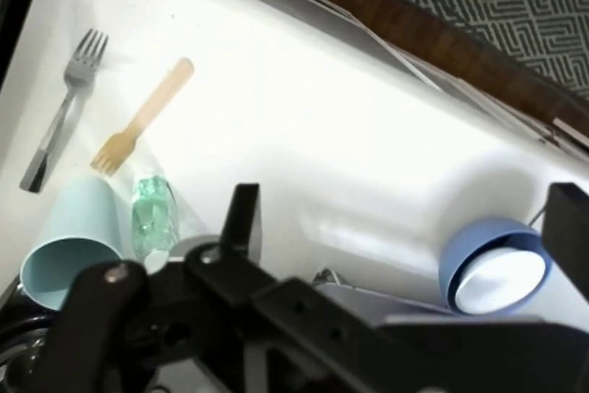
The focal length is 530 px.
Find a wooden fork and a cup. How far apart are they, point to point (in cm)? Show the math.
Wooden fork: pixel (116, 150), depth ≈ 56.3 cm
Cup: pixel (68, 250), depth ≈ 55.8 cm
Offset in the image plane ≈ 11.7 cm
Depth offset = 56.3 - 55.8 = 0.5 cm
Total distance = √(offset in the image plane² + depth offset²) = √(11.7² + 0.5²) = 11.7 cm
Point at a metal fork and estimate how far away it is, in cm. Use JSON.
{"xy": [81, 67], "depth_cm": 51.1}
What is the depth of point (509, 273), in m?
0.794
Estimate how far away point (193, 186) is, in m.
0.610
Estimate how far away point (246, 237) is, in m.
0.127
